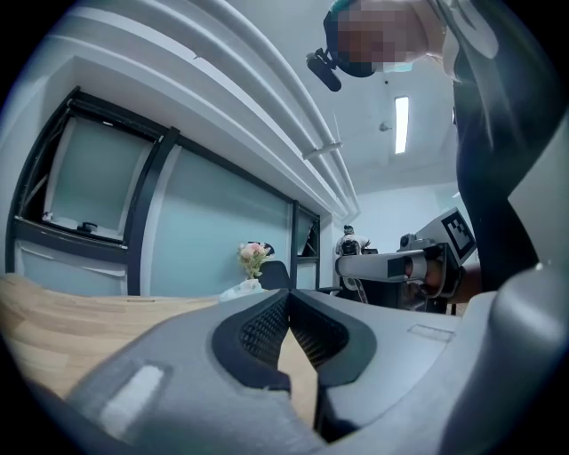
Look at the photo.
**Question:** From this vantage point, how far off is the spot at pixel (231, 141)?
Options: 3 ft | 5 ft
**Answer:** 3 ft

**Question:** Camera distance of the spot at pixel (292, 264)?
Options: 6 ft | 3 ft
**Answer:** 6 ft

**Question:** What is the distance between the spot at pixel (231, 141) and the spot at pixel (292, 264), measured point to point?
Options: 2 ft | 3 ft | 5 ft | 1 ft
**Answer:** 5 ft

**Question:** Compute the norm of the vector from the spot at pixel (164, 202) to the spot at pixel (301, 262).
Options: 4 ft | 6 ft
**Answer:** 6 ft

**Question:** depth from camera for the spot at pixel (301, 262)
Options: 15 ft | 7 ft | 33 ft
**Answer:** 7 ft

**Question:** I'm trying to figure out if the spot at pixel (164, 202) or the spot at pixel (374, 184) is closer to the camera. Which?
Options: the spot at pixel (374, 184) | the spot at pixel (164, 202)
**Answer:** the spot at pixel (164, 202)

